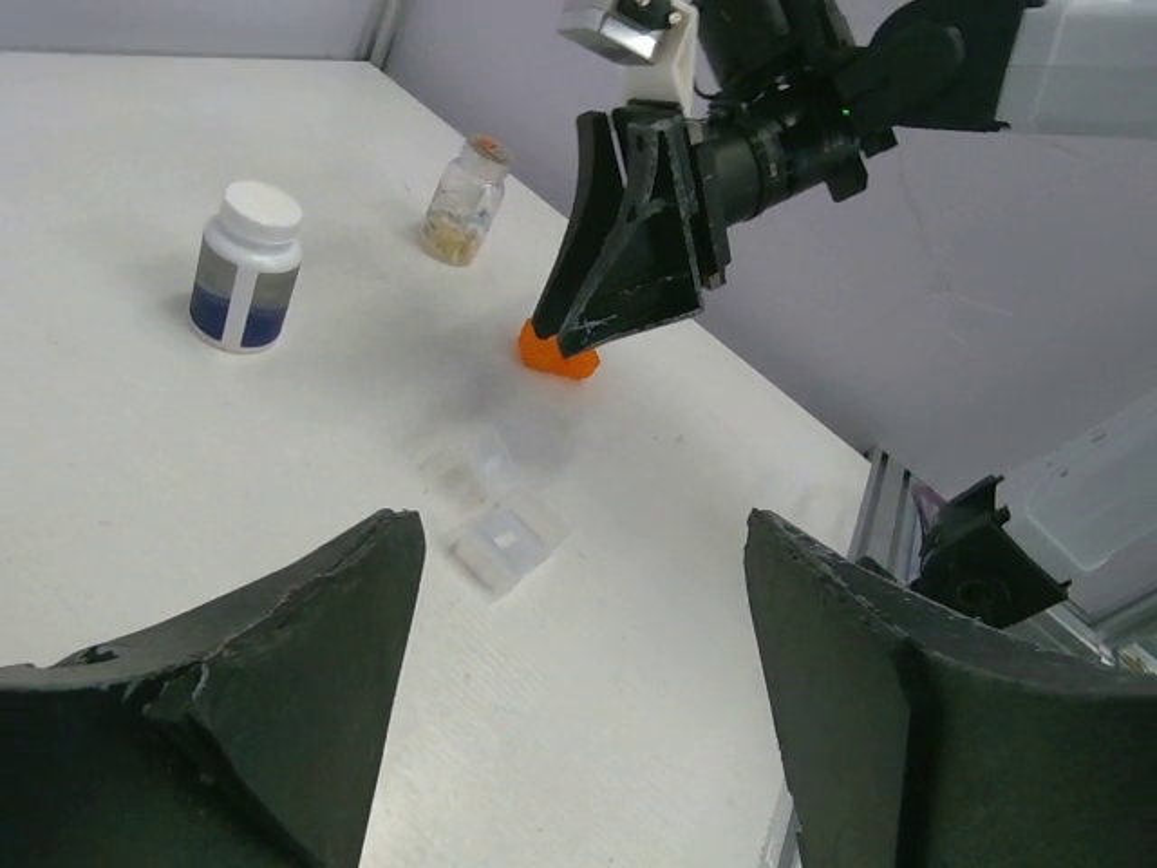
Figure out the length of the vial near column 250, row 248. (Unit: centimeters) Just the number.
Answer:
9.4
